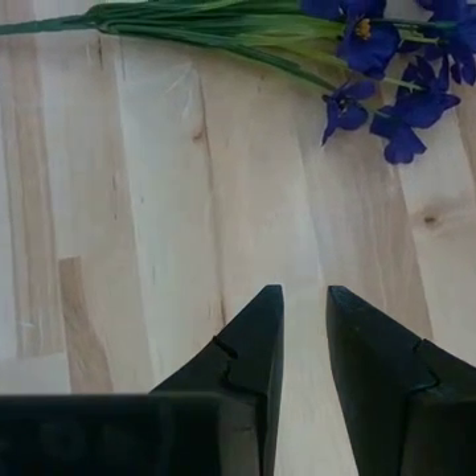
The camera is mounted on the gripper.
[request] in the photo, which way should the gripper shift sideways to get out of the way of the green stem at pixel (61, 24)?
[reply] right
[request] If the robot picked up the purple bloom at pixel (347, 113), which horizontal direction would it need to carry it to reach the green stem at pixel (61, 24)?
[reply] left
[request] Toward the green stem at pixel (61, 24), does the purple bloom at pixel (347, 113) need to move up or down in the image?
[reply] up
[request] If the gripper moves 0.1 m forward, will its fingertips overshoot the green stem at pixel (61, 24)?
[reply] No
